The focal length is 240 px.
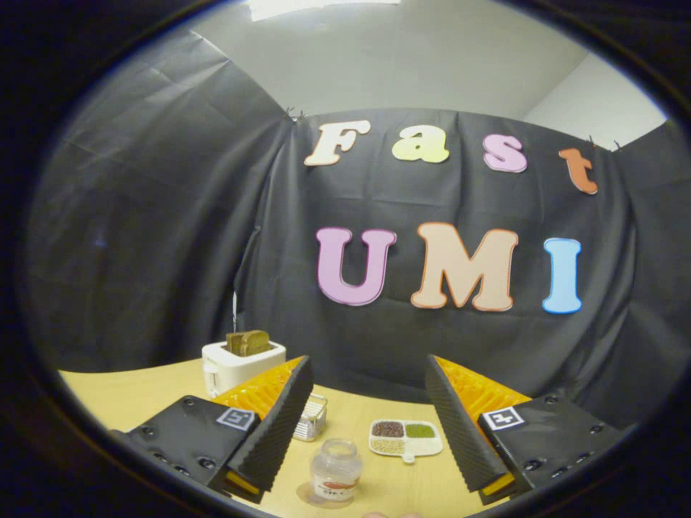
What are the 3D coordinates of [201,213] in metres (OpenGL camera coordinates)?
(-0.607, 0.221, -0.839)

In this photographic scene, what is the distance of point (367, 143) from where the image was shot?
930 mm

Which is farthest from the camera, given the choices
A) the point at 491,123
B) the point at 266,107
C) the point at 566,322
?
the point at 266,107

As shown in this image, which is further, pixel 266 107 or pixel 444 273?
pixel 266 107

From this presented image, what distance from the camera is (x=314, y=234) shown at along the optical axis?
0.917m

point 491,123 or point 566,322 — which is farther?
point 491,123

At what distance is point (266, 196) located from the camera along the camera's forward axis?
1071 millimetres

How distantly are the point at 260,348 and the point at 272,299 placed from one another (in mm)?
428

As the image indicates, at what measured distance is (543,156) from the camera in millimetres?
623

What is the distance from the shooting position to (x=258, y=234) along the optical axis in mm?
1043

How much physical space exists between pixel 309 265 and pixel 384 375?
535 mm

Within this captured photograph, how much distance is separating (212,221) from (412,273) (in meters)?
0.841

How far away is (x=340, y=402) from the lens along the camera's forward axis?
19.01 inches

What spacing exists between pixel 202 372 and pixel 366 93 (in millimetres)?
1550

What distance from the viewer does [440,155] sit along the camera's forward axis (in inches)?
30.98

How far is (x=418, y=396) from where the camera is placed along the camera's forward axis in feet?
2.097

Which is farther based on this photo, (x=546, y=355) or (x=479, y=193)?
(x=479, y=193)

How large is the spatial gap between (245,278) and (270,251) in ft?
0.607

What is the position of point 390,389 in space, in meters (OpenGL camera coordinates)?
(0.139, -0.514, -0.683)

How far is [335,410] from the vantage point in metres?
0.441

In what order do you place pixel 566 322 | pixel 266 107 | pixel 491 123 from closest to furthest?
pixel 566 322, pixel 491 123, pixel 266 107

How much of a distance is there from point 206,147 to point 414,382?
1.337 meters

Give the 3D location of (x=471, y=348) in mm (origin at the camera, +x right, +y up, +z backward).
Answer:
(381, -320, -607)
